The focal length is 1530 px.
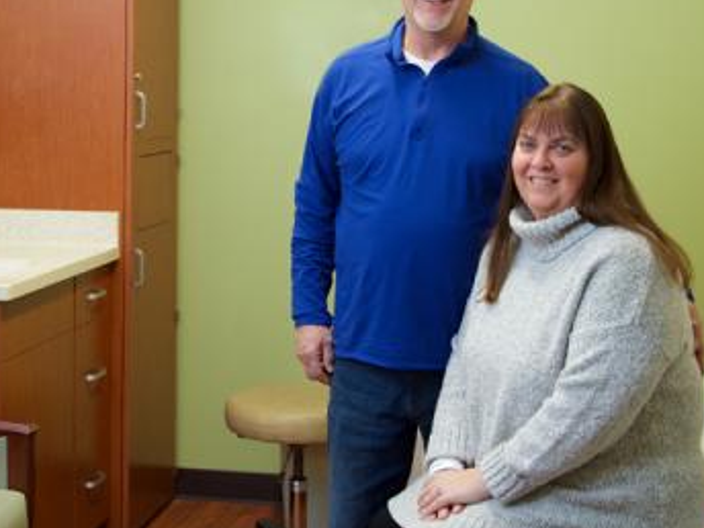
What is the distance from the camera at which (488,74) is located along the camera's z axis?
9.57 ft

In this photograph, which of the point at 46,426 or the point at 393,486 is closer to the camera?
the point at 393,486

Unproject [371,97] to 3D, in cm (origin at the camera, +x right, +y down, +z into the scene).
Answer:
(4, -32, 295)

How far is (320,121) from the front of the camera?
3.06 m

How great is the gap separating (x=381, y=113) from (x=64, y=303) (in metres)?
1.33

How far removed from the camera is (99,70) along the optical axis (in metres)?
4.19

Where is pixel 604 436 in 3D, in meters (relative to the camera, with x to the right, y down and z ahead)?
(0.40, 0.28, 2.45)

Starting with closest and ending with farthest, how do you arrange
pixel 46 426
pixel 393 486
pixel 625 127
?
1. pixel 393 486
2. pixel 46 426
3. pixel 625 127

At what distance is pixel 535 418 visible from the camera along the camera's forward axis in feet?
8.16

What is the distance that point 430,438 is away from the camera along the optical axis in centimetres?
274

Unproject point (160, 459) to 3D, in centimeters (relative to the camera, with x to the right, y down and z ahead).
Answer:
(-58, 59, 463)

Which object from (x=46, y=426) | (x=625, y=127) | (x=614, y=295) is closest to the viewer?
(x=614, y=295)

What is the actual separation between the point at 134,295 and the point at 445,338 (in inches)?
64.4

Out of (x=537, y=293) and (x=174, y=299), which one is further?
(x=174, y=299)

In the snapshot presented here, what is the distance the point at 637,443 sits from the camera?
2.50 metres

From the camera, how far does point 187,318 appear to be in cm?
476

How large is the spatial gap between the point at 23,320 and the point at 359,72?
114cm

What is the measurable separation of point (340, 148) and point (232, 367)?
186 centimetres

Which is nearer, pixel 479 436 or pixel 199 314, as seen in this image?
pixel 479 436

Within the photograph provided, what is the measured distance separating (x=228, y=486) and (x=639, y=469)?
2.48 m

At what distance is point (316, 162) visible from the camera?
3088 mm

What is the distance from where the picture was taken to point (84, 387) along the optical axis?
407 centimetres

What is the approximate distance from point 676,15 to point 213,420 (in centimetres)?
186
